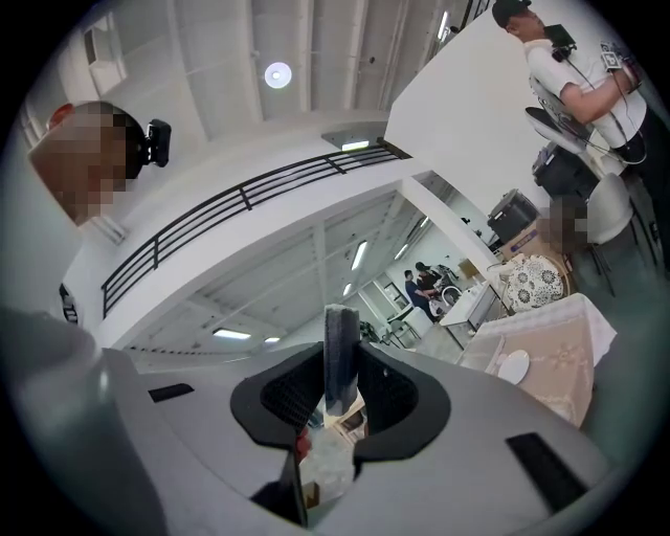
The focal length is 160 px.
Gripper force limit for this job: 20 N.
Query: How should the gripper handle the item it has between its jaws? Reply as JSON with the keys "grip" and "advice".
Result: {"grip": "firm but gentle", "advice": "Keep it centred between the jaws, and move slowly so it doesn't slip or knock into anything."}
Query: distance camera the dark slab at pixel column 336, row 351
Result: 0.08 m
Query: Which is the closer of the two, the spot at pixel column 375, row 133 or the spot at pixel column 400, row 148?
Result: The spot at pixel column 400, row 148
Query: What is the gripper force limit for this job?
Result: 20 N
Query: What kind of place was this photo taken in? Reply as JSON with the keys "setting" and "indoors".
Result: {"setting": "large white-walled room with a railed upper level", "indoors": true}
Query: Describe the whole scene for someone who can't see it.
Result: A wide fisheye view looks past a gripper with black jaws into a bright white room with ceiling lights and a black-railed upper level. Several people are around, including one in a white shirt at the upper right and two farther back. A table with a patterned cloth and a white plate stands on the right.
